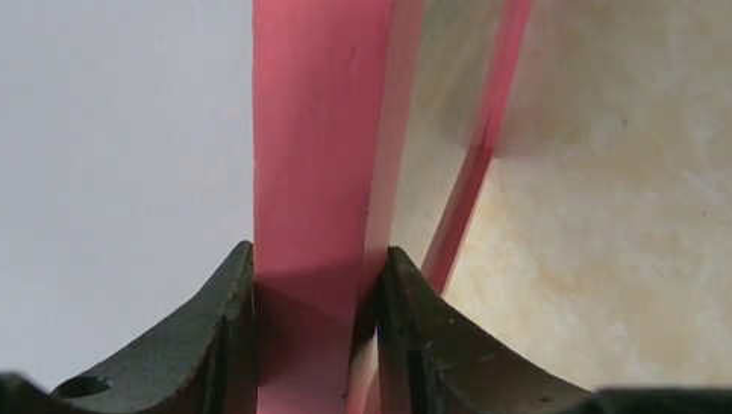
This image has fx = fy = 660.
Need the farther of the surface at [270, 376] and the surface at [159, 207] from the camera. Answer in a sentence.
The surface at [159, 207] is the farther one.
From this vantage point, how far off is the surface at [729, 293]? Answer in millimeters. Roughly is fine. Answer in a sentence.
Its depth is about 353mm.
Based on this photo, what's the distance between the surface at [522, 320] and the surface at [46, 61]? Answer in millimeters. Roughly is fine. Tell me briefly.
Best guess: 435mm.
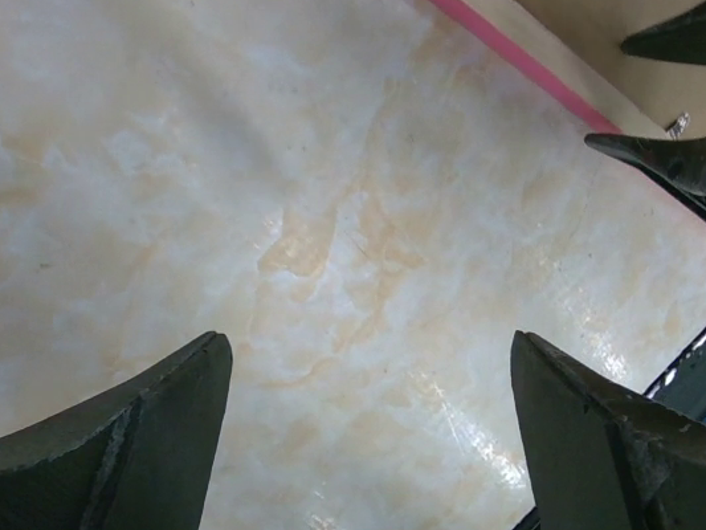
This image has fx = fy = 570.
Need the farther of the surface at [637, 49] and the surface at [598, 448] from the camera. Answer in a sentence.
The surface at [637, 49] is the farther one.
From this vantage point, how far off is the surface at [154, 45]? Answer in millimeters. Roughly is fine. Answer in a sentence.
Its depth is about 214mm.
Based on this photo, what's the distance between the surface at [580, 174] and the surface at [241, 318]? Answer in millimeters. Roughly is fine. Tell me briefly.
Best guess: 191mm.
